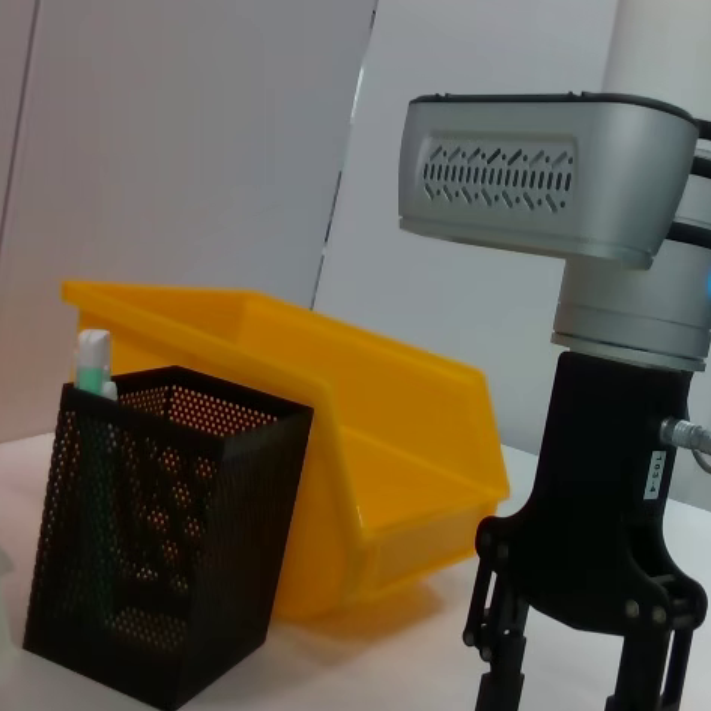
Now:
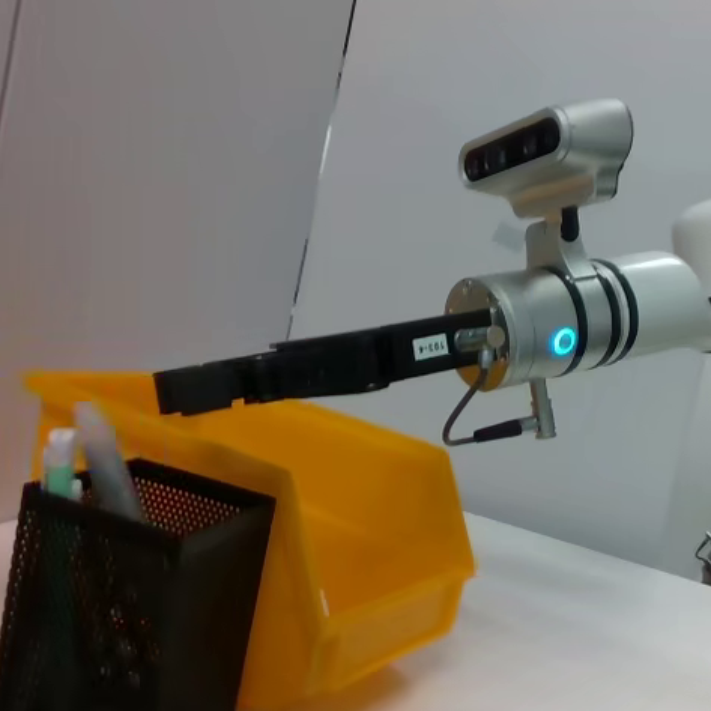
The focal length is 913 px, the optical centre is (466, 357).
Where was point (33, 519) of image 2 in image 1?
[73, 419]
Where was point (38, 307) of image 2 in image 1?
[74, 220]
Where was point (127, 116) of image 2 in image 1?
[162, 27]
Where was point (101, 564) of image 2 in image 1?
[141, 464]
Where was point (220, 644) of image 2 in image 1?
[258, 549]
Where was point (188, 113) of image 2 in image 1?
[224, 26]
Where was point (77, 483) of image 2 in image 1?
[111, 385]
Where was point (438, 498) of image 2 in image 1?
[474, 420]
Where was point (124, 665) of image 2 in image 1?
[163, 564]
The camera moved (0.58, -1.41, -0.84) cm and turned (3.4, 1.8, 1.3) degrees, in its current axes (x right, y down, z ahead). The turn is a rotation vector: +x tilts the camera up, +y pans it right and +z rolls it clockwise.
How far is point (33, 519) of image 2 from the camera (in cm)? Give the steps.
In image 1: (73, 419)
Lens distortion: small
With the camera's turn undone = (73, 419) rotated by (-3.4, -1.8, -1.3) degrees = (38, 484)
Disparity in y = 484 - 519 = -35 px
Pixels from centre = 484 - 357 = 127 px
Depth = (focal length * move down - pixels from centre * move ahead) / disparity = (913 * (-1.41) - 127 * (-0.84)) / (-35) = (-1287.33 - (-106.68)) / (-35) = -1180.65 / (-35) = 33.7 cm
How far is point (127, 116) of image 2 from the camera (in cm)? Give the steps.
In image 1: (162, 27)
Lens distortion: small
With the camera's turn undone = (162, 27) rotated by (-3.4, -1.8, -1.3) degrees = (129, 91)
Disparity in y = 91 - 116 = -25 px
Pixels from centre = 91 - 357 = -266 px
Depth = (focal length * move down - pixels from centre * move ahead) / disparity = (913 * (-1.41) - (-266) * (-0.84)) / (-25) = (-1287.33 - 223.44) / (-25) = -1510.77 / (-25) = 60.4 cm
